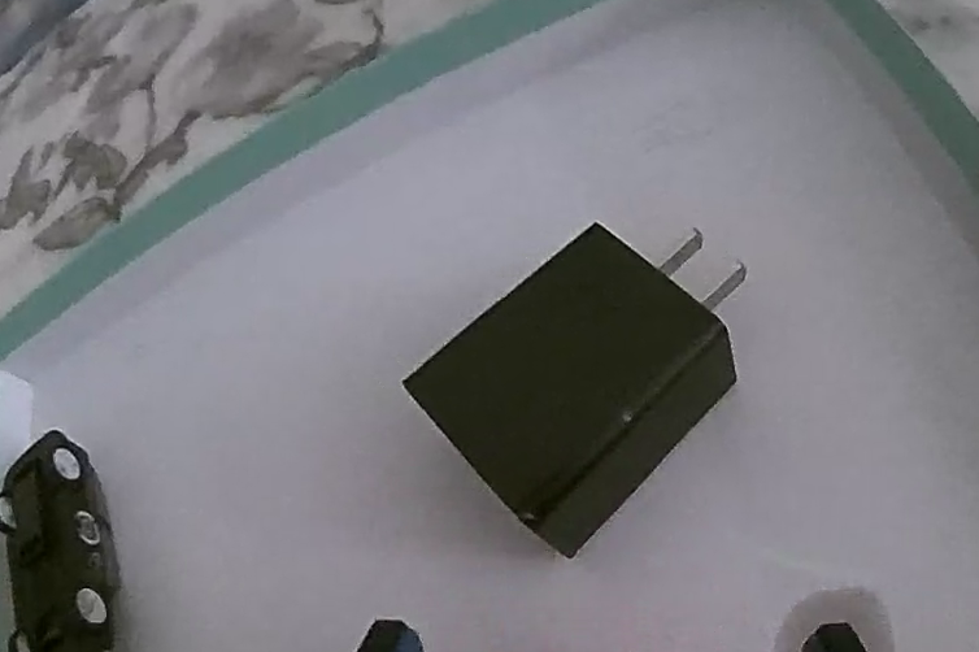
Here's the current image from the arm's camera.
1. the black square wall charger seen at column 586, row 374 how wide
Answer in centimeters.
about 5.0 cm
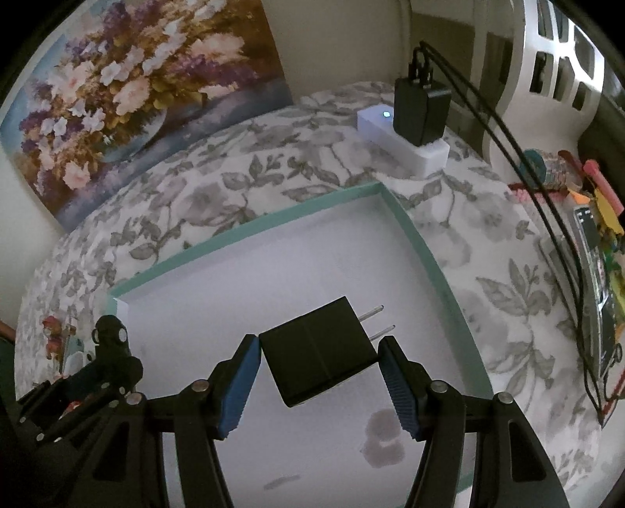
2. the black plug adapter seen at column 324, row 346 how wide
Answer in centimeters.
about 4.8 cm
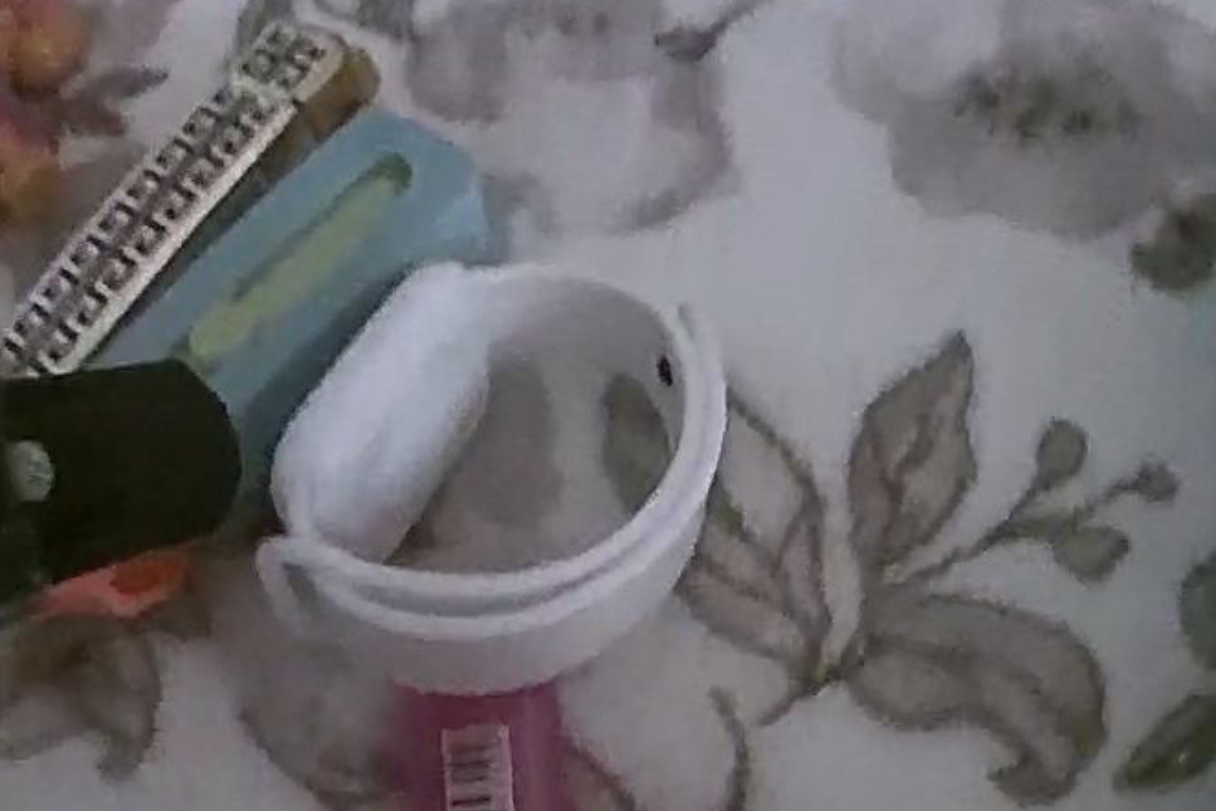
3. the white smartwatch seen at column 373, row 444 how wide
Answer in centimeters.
about 4.8 cm
